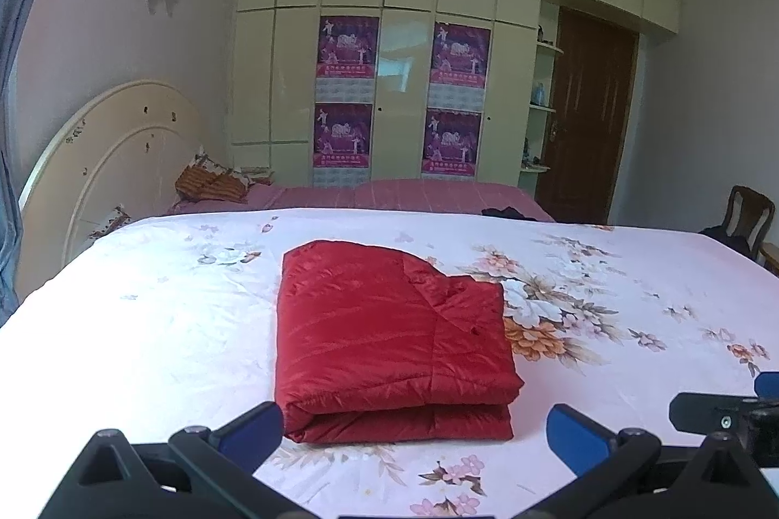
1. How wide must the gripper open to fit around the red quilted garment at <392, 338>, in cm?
Looks like 23.5 centimeters.
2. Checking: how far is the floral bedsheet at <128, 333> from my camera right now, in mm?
The camera is 428 millimeters from the floral bedsheet at <128, 333>.
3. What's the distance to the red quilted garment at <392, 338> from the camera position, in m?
The camera is 0.370 meters from the red quilted garment at <392, 338>.
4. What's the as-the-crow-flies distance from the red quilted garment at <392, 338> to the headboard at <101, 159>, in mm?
My estimate is 1216 millimeters.
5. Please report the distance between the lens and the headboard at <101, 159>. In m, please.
I'd say 0.918 meters.
